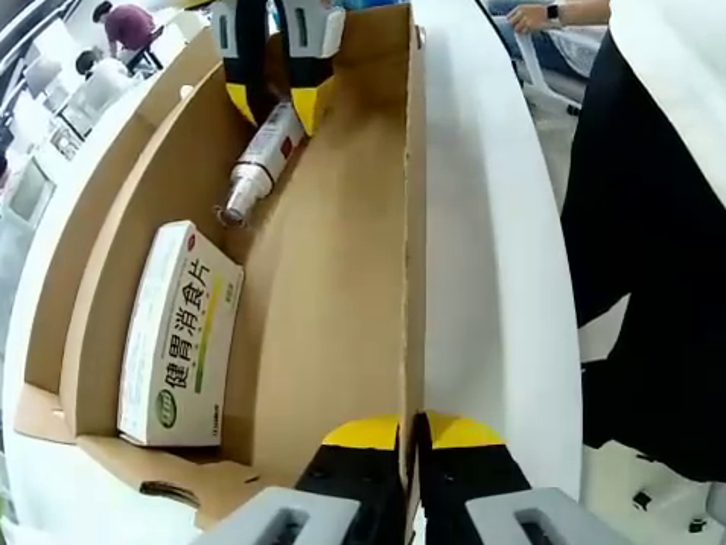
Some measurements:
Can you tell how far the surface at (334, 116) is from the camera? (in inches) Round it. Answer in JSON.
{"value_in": 10}
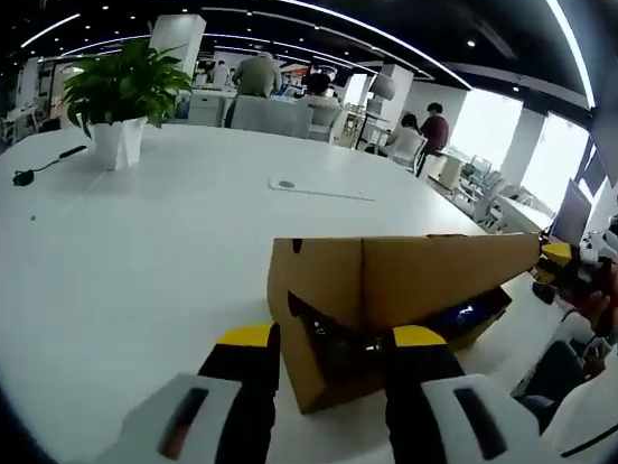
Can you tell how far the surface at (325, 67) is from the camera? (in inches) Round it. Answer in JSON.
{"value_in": 115}
